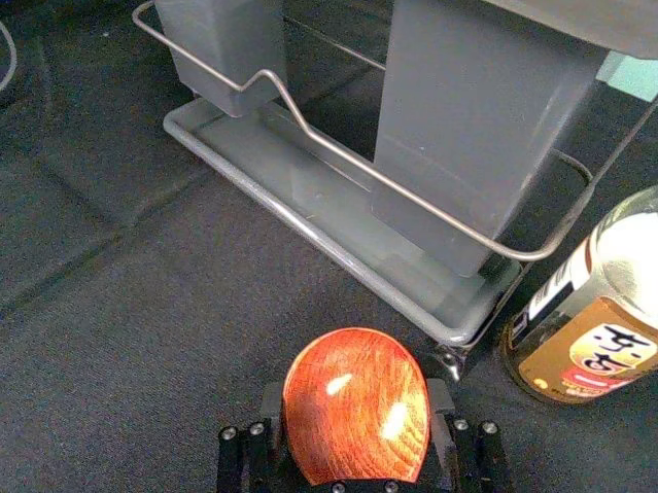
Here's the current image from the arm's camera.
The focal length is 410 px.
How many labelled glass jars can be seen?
One
Depth reading at the spot at 510,312?
21.4 centimeters
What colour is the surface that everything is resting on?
Black
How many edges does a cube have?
A cube has twelve edges.
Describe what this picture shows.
A gripper holds a shiny, rounded reddish-orange object with a wood-grain look over a dark cloth, near a grey rack with a wire rail and a glass jar with a Japanese label.
